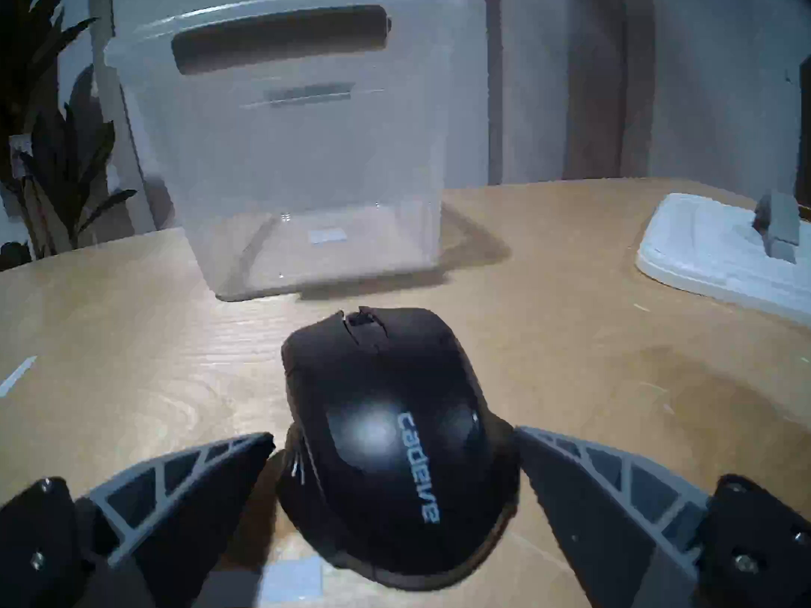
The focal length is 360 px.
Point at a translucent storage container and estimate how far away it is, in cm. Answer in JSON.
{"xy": [295, 115], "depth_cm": 18.3}
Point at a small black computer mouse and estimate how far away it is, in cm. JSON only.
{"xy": [398, 483], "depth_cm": 7.4}
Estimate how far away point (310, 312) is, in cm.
21.6
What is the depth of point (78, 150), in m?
0.928
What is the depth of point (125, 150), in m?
1.114
